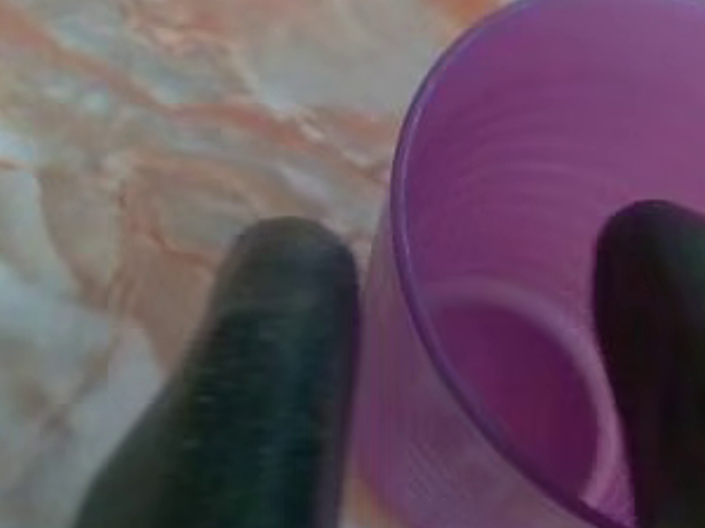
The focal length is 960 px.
| the point at [12, 24] distance from lens | 20.2cm |
| depth to the point at [203, 149] | 19.8cm |
| range to the point at [391, 221] | 10.9cm |
| depth of the point at [158, 3] | 21.1cm |
| distance from camera to the point at [652, 226] | 9.4cm |
| the point at [391, 221] to the point at [203, 149] dist | 9.8cm |
| the point at [43, 137]-the point at [243, 386] closer to camera | The point at [243, 386] |
